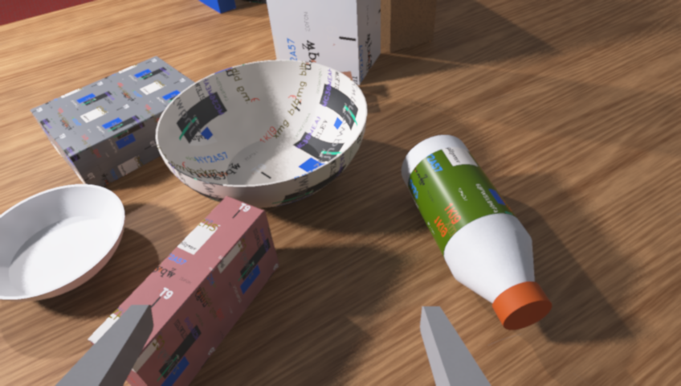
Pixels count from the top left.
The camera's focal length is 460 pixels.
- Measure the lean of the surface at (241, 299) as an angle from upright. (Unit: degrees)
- Around 0 deg
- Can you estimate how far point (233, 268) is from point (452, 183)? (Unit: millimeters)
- Around 152 millimetres
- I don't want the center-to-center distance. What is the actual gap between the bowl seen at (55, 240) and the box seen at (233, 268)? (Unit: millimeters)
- Around 67 millimetres
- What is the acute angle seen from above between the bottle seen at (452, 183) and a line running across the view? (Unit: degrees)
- Around 76 deg
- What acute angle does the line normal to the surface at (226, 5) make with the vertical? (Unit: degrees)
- Around 90 deg
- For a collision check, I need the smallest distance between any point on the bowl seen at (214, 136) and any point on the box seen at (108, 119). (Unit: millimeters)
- Around 20 millimetres
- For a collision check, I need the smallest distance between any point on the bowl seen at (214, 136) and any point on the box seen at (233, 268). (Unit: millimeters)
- Around 5 millimetres
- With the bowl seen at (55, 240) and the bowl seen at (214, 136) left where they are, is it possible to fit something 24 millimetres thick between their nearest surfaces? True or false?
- True
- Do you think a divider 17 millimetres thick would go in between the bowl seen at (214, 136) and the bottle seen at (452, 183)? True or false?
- True
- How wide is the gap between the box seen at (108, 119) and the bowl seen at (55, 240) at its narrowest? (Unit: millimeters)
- Around 18 millimetres
